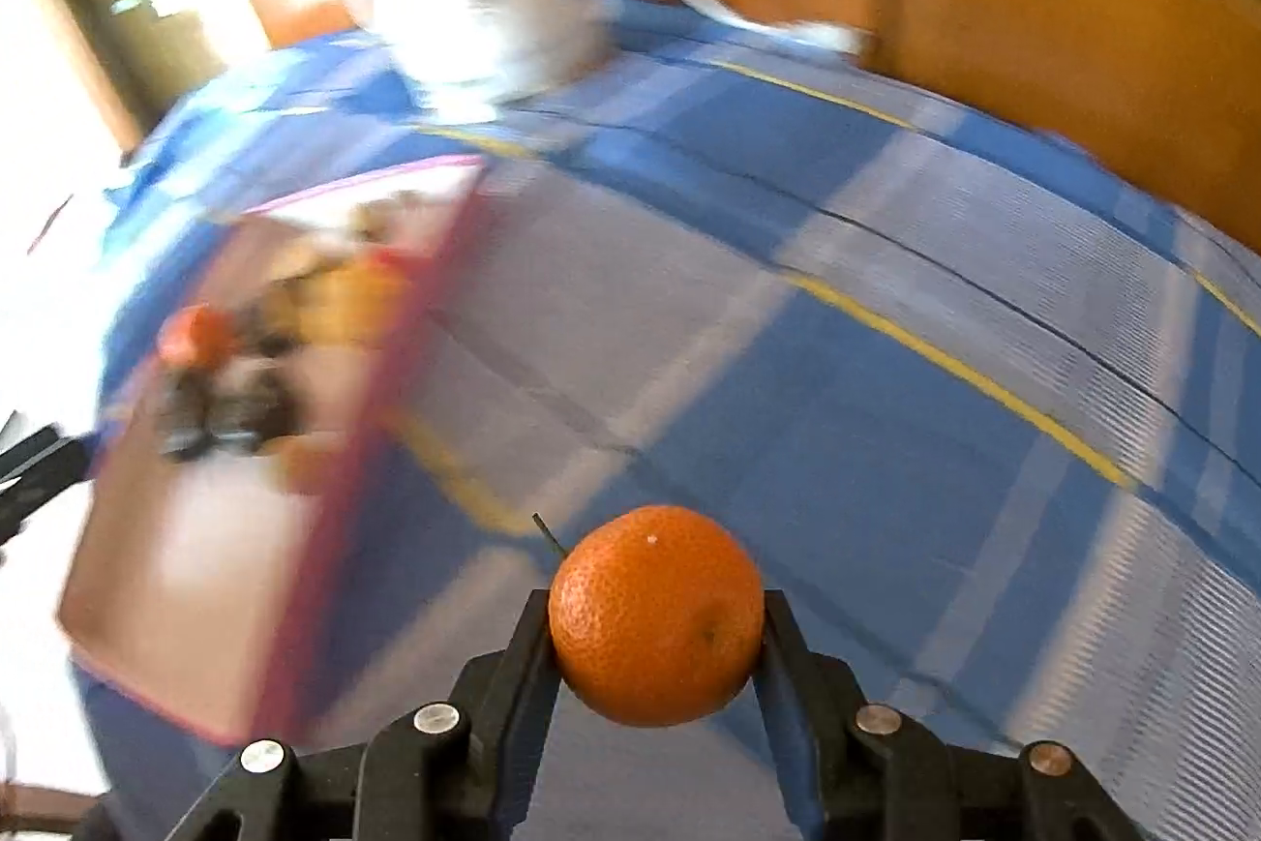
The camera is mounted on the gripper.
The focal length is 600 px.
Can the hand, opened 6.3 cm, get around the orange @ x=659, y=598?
yes
